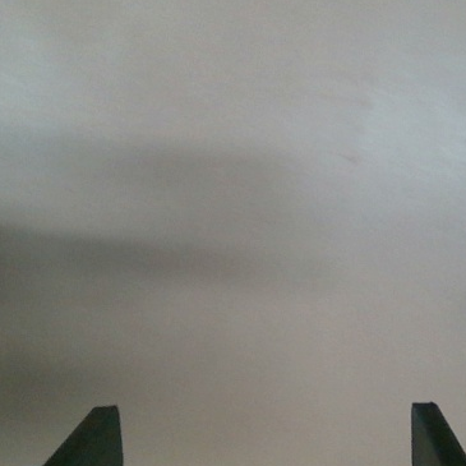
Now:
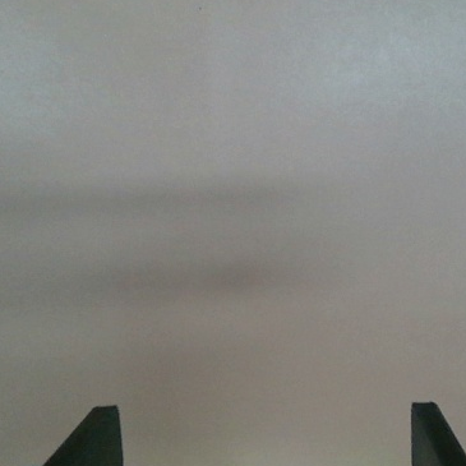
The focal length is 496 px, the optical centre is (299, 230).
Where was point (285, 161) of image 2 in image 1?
[414, 363]
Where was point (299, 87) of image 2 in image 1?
[451, 279]
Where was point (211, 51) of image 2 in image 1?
[350, 218]
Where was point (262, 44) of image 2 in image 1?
[417, 220]
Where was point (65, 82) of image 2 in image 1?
[149, 224]
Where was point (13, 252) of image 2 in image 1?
[29, 422]
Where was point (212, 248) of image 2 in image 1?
[298, 453]
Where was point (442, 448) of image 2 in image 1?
on the gripper
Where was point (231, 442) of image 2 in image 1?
out of view
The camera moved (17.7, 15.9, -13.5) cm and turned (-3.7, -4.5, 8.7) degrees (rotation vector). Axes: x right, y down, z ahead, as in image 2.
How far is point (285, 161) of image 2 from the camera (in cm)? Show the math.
Match in image 1: (414, 363)
Lens distortion: small
Without the rotation = (414, 363) rotated by (3.7, 4.5, -8.7) degrees = (471, 310)
Shift in x = 471 - 285 = 186 px
Pixels from centre = 471 - 299 = 172 px
Depth = (focal length * move right - pixels from centre * move ahead) / shift = (496 * 17.7 - 172 * (-13.5)) / 186 = (8779.2 - (-2322)) / 186 = 11101.2 / 186 = 59.7 cm
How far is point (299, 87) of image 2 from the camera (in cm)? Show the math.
Match in image 1: (451, 279)
Lens distortion: small
Without the rotation = (451, 279) rotated by (3.7, 4.5, -8.7) degrees = (498, 221)
Shift in x = 498 - 299 = 199 px
Pixels from centre = 498 - 299 = 199 px
Depth = (focal length * move right - pixels from centre * move ahead) / shift = (496 * 17.7 - 199 * (-13.5)) / 199 = (8779.2 - (-2686.5)) / 199 = 11465.7 / 199 = 57.6 cm
